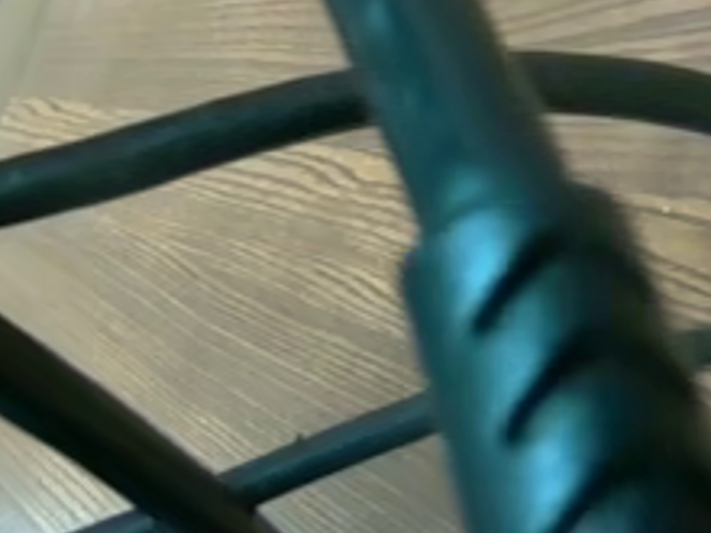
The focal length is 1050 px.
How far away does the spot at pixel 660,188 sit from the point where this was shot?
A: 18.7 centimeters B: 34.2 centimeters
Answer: B: 34.2 centimeters
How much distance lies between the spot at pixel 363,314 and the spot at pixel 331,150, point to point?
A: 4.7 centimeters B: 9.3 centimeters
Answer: B: 9.3 centimeters
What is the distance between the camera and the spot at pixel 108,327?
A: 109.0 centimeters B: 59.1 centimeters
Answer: B: 59.1 centimeters
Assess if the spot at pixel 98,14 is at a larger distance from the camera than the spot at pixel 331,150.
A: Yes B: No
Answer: A: Yes
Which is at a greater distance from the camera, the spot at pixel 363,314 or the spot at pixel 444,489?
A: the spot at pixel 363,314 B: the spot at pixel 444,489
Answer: A: the spot at pixel 363,314
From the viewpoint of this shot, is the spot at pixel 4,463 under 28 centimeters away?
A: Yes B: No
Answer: B: No
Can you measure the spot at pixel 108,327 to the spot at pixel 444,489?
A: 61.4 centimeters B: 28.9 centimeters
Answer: B: 28.9 centimeters
